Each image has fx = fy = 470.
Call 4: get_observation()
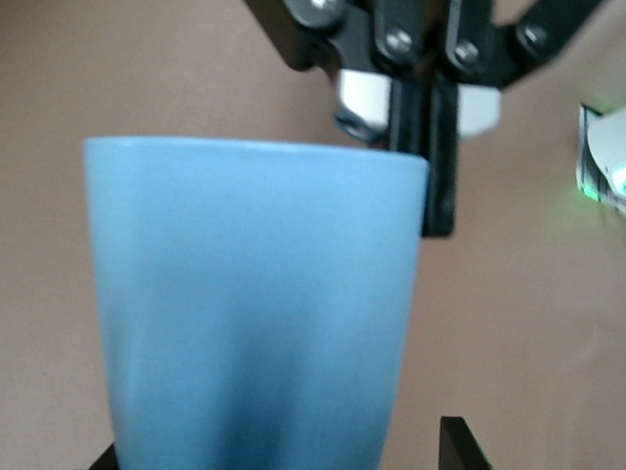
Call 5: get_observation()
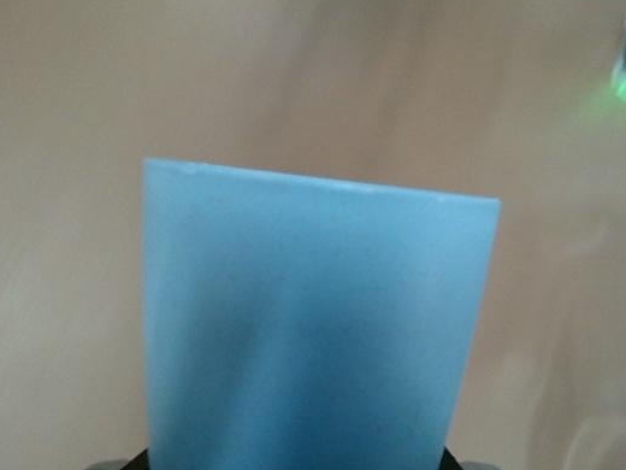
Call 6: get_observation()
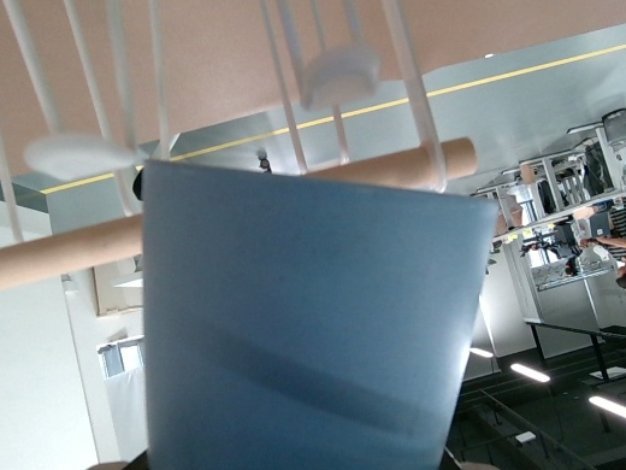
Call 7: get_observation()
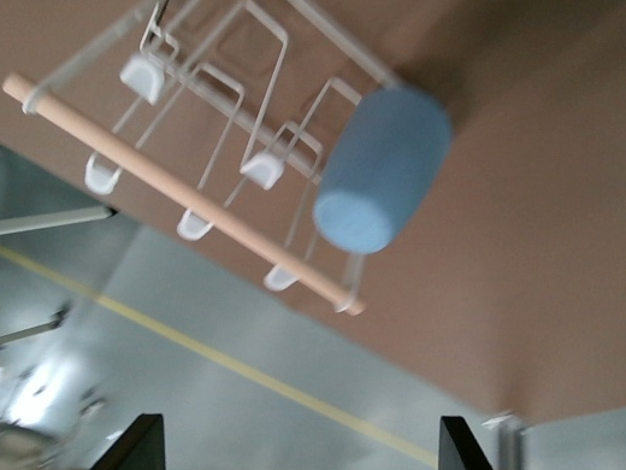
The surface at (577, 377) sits 65.0 centimetres from the camera.
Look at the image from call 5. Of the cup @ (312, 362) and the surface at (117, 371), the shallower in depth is the cup @ (312, 362).
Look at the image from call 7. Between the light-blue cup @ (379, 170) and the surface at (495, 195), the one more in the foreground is the light-blue cup @ (379, 170).
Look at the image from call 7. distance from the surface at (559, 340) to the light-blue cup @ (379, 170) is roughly 44.6 centimetres
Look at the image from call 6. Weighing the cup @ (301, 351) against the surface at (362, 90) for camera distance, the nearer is the cup @ (301, 351).
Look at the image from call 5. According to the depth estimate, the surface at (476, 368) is 56.6 centimetres from the camera.
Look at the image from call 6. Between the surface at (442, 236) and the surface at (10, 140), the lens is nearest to the surface at (442, 236).
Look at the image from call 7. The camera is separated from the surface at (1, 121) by 53.8 centimetres.
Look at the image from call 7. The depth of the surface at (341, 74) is 39.0 centimetres.
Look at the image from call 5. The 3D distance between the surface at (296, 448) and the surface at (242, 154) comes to 43.4 centimetres.
